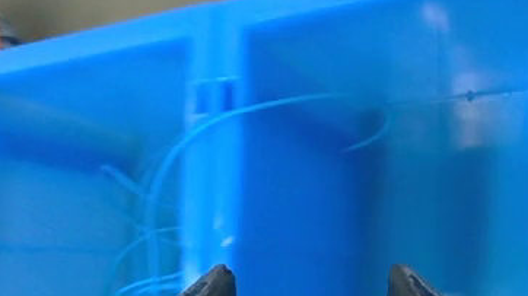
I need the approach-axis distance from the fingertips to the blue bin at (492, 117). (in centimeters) 12.2 centimeters.
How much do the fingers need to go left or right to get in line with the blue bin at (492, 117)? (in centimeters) Right 8.3 centimeters.
